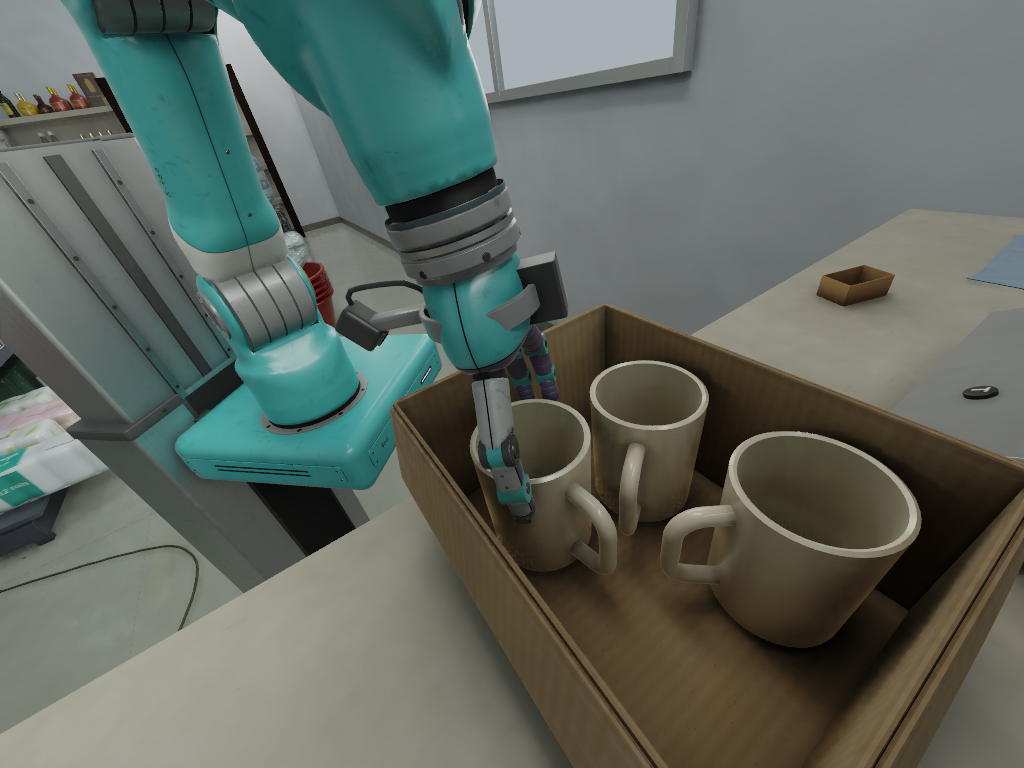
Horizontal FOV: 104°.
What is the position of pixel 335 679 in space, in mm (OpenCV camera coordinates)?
(-118, 198, 266)

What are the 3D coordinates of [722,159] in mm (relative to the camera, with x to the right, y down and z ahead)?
(619, -660, 1171)

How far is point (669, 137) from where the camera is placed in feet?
4.184

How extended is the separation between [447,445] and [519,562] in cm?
10.6

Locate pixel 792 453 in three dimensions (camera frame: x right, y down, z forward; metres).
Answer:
(0.171, 0.042, 0.243)

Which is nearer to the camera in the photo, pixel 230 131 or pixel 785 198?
pixel 230 131

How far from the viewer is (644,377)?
12.74 inches

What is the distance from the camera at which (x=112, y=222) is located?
48.3 cm

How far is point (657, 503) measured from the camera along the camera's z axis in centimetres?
30.1

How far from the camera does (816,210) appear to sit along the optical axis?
1034mm

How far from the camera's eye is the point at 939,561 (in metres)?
0.221

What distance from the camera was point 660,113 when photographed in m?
1.266

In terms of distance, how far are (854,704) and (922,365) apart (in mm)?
413

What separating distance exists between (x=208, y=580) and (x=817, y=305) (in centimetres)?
186.5

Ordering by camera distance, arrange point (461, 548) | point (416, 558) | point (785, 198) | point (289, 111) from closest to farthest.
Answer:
point (461, 548) < point (416, 558) < point (785, 198) < point (289, 111)

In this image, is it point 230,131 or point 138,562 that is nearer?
point 230,131

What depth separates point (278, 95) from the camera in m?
5.116

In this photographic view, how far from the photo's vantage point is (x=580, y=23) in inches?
53.34

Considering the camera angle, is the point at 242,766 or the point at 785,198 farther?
the point at 785,198

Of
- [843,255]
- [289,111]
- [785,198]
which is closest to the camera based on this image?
[843,255]

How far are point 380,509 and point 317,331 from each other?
1.173 meters

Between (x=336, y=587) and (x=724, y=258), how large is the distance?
4.606ft

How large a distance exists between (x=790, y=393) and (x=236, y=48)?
6.930m
